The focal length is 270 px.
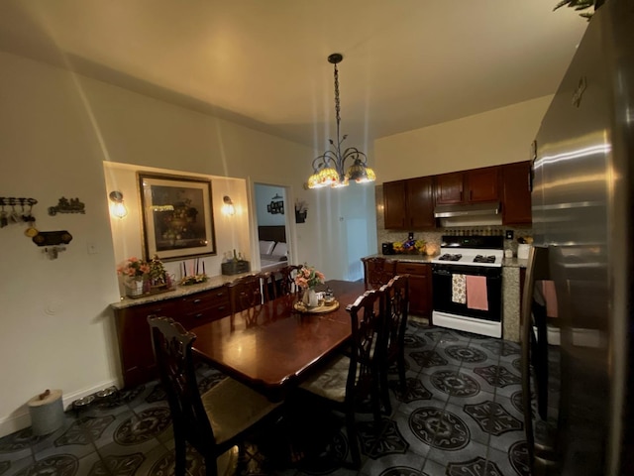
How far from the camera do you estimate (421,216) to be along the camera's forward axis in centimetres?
394

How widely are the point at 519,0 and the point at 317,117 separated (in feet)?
7.03

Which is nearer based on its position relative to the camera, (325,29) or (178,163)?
(325,29)

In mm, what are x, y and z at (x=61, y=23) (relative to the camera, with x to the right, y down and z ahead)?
(-1624, -1365, 1726)

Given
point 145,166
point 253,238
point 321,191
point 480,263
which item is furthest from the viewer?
point 321,191

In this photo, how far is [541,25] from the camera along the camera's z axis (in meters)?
1.91

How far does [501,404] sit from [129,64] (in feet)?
13.0

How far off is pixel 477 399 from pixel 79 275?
3460mm

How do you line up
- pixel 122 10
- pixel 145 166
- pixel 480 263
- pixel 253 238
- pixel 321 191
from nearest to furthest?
pixel 122 10 < pixel 145 166 < pixel 480 263 < pixel 253 238 < pixel 321 191

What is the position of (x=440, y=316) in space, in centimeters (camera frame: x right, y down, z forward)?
(159, 101, 349)

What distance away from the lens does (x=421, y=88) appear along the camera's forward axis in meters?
2.79

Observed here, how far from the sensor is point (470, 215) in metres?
3.74

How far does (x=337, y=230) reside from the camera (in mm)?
5332

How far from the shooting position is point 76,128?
2.32 meters

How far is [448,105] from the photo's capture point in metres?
3.22

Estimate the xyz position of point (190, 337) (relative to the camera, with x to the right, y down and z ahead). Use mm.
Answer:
(-549, 433, 1178)

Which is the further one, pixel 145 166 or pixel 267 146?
pixel 267 146

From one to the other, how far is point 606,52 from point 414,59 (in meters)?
2.28

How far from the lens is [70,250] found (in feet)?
7.51

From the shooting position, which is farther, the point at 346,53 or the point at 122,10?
the point at 346,53

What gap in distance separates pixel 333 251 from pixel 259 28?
385cm

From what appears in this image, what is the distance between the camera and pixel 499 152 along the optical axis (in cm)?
341

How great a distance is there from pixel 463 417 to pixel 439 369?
0.63 m
